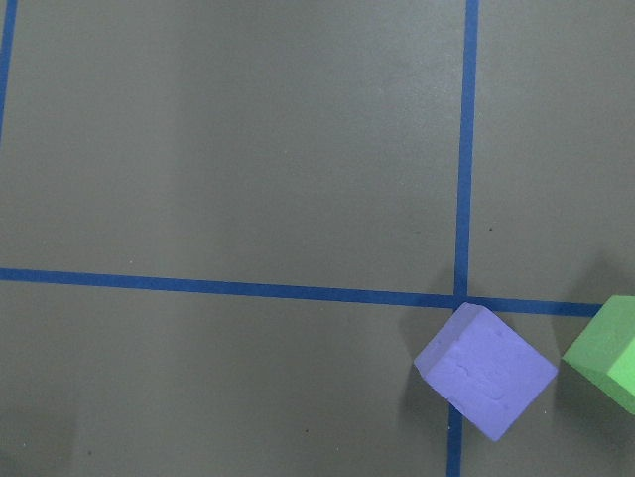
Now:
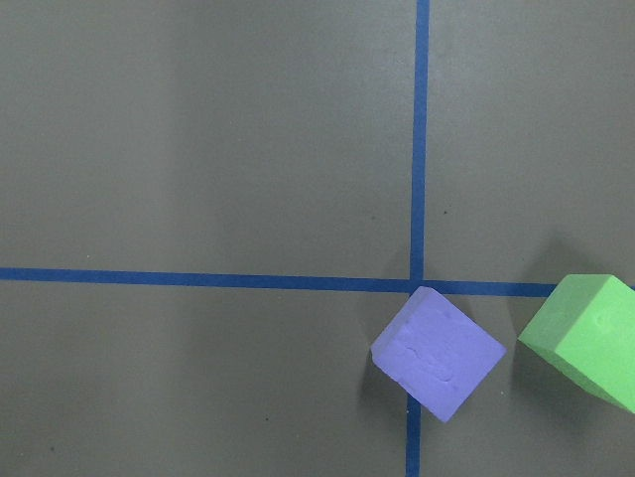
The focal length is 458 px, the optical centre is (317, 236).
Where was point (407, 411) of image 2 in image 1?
[448, 428]
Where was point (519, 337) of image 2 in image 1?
[563, 356]
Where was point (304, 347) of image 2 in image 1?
[345, 359]
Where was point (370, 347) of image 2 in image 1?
[413, 362]
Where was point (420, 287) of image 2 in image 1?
[465, 303]
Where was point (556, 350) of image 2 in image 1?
[608, 372]
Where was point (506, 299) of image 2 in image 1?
[550, 318]
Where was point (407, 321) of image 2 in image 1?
[458, 338]
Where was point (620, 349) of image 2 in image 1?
out of view
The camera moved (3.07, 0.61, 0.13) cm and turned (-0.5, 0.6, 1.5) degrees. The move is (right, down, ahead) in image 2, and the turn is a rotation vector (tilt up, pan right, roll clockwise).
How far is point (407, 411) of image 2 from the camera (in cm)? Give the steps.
In image 1: (448, 428)
Lens distortion: small
With the camera's turn undone = (448, 428) rotated by (0.5, -0.6, -1.5) degrees = (447, 419)
Parallax in x = 447 - 407 = 40 px
Pixels from centre = 447 - 317 = 130 px
Depth = (focal length × move right - pixels from centre × move ahead) / parallax = (458 × 3.07 - 130 × 0.13) / 40 = (1406.06 - 16.9) / 40 = 1389.16 / 40 = 34.7 cm
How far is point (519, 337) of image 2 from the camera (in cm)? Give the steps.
In image 1: (563, 356)
Lens distortion: small
With the camera's turn undone = (563, 356) rotated by (0.5, -0.6, -1.5) degrees = (559, 345)
Parallax in x = 559 - 519 = 40 px
Pixels from centre = 559 - 317 = 242 px
Depth = (focal length × move right - pixels from centre × move ahead) / parallax = (458 × 3.07 - 242 × 0.13) / 40 = (1406.06 - 31.46) / 40 = 1374.6 / 40 = 34.4 cm
